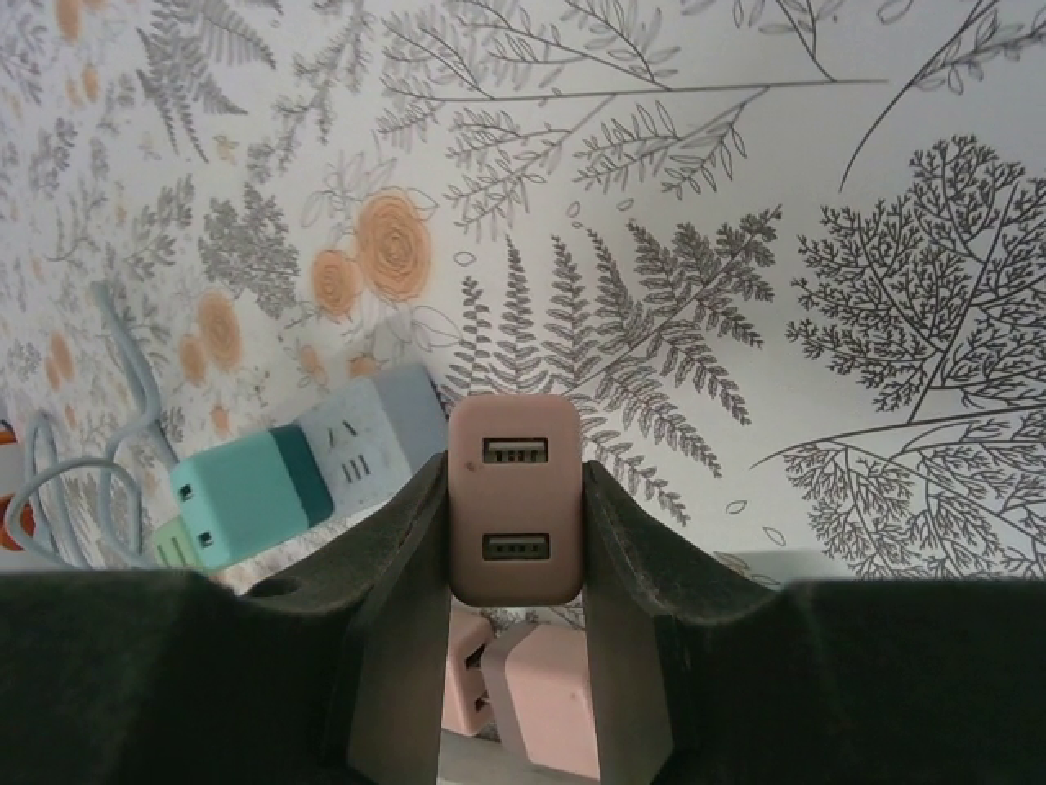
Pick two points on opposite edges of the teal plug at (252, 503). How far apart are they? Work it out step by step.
Real size ≈ 4.0 cm
Edge pixels: (226, 444), (271, 545)
Size in the image = sqrt((271 - 226)^2 + (545 - 444)^2) = 111 px
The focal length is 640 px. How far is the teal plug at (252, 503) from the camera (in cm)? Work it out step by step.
Depth = focal length * real size / size in the image = 640 * 4.0 / 111 = 23.1 cm
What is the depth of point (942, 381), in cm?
13.9
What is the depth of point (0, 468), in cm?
69.6
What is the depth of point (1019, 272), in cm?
12.6
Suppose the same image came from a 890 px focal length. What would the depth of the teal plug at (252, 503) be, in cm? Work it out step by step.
Depth = focal length * real size / size in the image = 890 * 4.0 / 111 = 32.1 cm
